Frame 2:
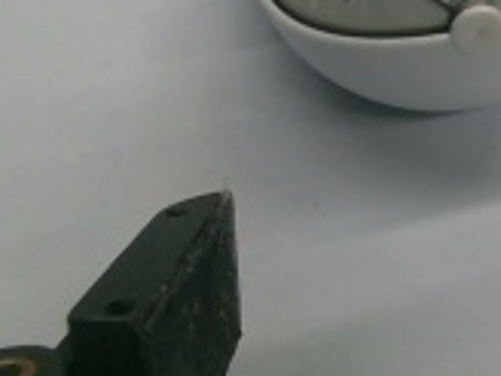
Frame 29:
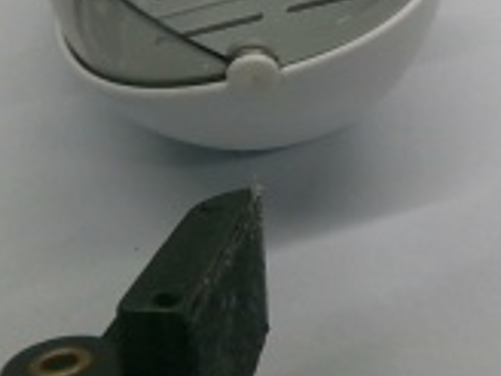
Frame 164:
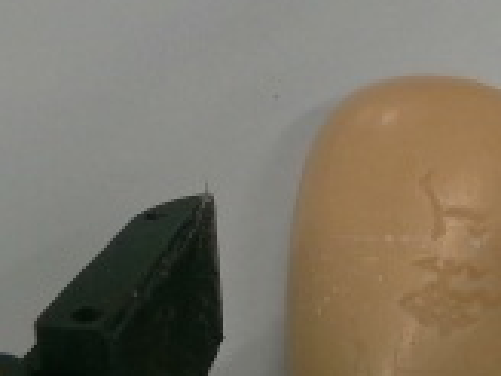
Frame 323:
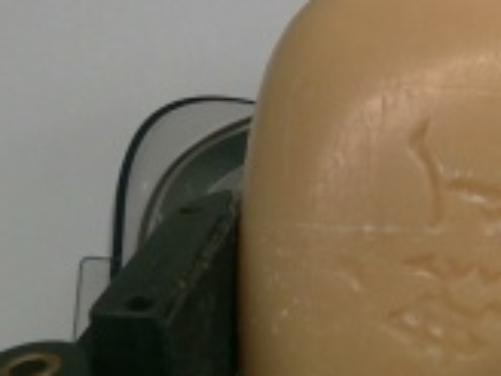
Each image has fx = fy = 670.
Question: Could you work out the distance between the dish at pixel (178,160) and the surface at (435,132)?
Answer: The distance from the dish at pixel (178,160) to the surface at (435,132) is 101 millimetres.

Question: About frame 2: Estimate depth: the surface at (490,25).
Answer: The range from the camera to the surface at (490,25) is 115 millimetres.

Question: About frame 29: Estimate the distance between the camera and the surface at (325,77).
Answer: From the lens, the surface at (325,77) is about 129 millimetres away.

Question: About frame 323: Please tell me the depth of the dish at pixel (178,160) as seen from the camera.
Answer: The distance between the lens and the dish at pixel (178,160) is 173 millimetres.

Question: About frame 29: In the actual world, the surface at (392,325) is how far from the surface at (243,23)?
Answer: The vector from the surface at (392,325) to the surface at (243,23) has a length of 77 millimetres.

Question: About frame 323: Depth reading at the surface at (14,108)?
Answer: The scene depth at the surface at (14,108) is 248 millimetres.

